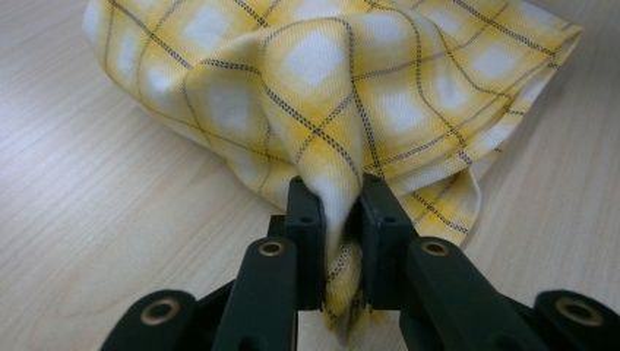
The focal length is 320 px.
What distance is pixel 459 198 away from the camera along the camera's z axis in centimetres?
11.4

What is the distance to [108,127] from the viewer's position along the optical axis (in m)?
0.19

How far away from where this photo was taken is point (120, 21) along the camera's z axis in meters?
0.13

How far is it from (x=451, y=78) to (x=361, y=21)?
0.191ft

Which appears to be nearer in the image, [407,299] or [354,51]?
[407,299]

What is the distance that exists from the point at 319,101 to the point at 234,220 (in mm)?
78

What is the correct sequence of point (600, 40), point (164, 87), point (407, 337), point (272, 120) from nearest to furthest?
point (407, 337), point (272, 120), point (164, 87), point (600, 40)

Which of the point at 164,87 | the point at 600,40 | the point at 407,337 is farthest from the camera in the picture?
the point at 600,40

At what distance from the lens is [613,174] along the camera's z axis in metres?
0.14

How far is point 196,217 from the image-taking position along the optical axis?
147 mm

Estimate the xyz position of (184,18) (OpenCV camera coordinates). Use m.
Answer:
(-0.050, -0.063, 0.126)

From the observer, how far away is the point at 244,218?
143 millimetres

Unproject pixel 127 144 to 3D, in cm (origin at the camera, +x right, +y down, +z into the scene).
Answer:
(-10.4, -1.8, 18.0)

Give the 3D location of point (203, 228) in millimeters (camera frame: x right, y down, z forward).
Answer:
(-48, 24, 143)

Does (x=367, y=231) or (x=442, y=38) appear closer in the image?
(x=367, y=231)

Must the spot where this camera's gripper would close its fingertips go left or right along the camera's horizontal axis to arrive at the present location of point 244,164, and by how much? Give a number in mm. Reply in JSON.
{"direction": "left", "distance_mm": 34}

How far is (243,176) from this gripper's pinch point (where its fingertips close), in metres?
0.04

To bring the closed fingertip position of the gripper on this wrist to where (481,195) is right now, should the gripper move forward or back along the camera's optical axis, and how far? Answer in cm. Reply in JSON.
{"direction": "forward", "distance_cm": 2.1}

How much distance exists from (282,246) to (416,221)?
0.06m

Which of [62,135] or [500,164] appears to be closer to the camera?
[500,164]

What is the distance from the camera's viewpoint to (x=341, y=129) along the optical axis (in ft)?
0.29

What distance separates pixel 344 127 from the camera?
88 mm

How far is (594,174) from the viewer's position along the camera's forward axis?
5.40 inches

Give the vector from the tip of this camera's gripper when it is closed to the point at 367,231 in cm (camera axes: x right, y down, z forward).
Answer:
(0.5, 0.7, -3.1)

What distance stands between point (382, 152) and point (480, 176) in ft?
0.19

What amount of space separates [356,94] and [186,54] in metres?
0.07
